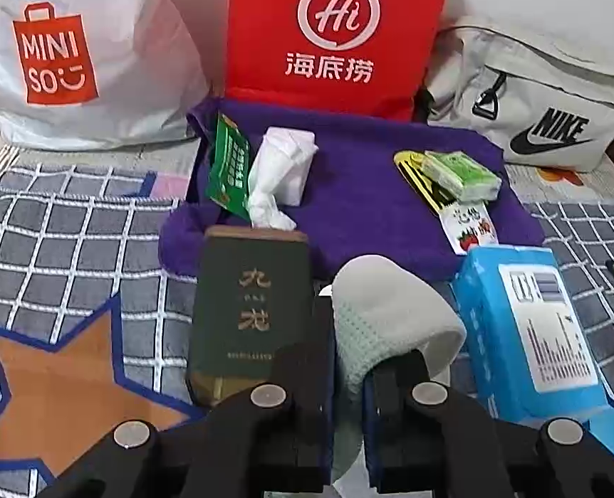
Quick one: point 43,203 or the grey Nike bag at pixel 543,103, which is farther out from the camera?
The grey Nike bag at pixel 543,103 sits farther back.
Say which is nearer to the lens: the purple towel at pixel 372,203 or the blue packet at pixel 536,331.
The closer one is the blue packet.
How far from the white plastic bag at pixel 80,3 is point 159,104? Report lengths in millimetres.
Just about 142 millimetres.
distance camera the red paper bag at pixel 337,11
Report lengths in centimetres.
That's 39.8 centimetres.
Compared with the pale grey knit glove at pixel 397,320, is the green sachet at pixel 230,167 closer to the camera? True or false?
False.
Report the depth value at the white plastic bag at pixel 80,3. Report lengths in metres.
I'd estimate 0.288 metres.
